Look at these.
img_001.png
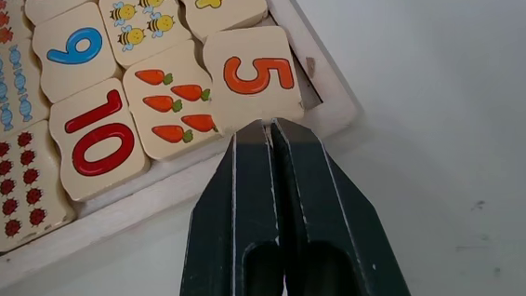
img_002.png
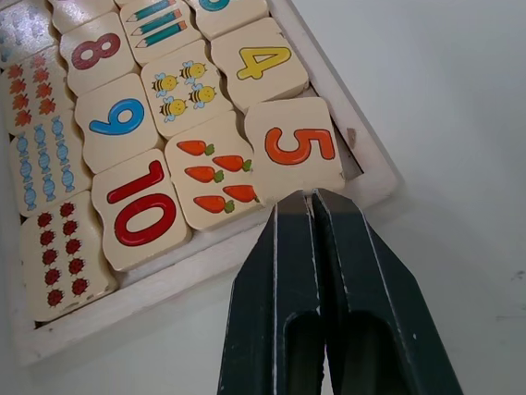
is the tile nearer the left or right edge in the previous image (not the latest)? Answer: left
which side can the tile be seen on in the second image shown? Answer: left
